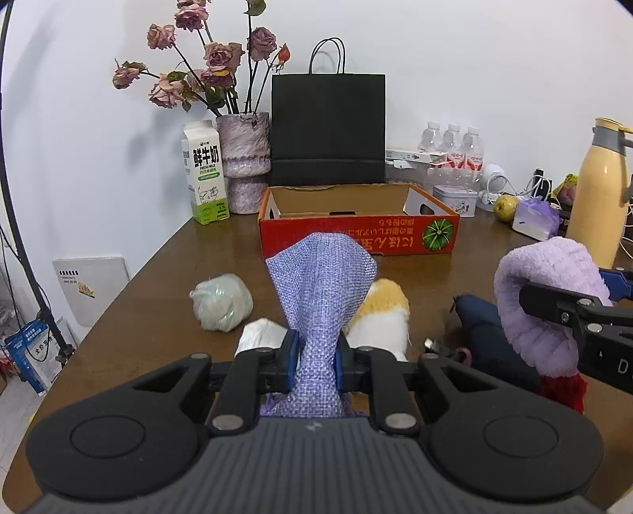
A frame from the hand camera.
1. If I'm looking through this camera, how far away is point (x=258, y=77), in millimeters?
636 millimeters
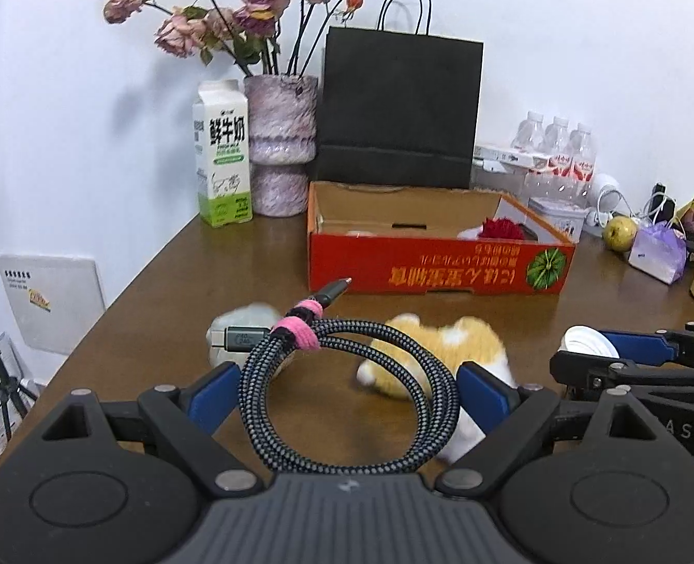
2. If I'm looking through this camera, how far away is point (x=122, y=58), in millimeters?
603 millimeters
